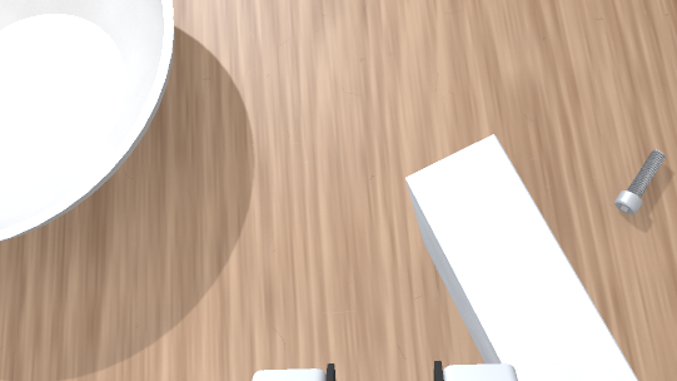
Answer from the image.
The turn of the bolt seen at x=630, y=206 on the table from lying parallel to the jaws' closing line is 54 degrees.
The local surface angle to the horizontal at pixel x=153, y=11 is 49 degrees.
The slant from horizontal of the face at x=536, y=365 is 0 degrees.
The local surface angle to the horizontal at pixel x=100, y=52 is 0 degrees.
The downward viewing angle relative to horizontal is 68 degrees.
